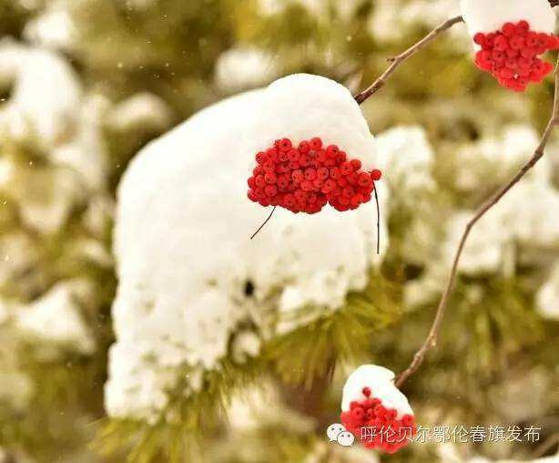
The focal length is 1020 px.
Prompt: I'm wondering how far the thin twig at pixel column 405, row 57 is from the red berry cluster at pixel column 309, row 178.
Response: about 98 millimeters

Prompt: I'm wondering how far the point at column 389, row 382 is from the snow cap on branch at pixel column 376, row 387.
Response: about 14 millimeters

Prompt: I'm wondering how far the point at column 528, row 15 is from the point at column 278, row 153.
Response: about 181 millimeters

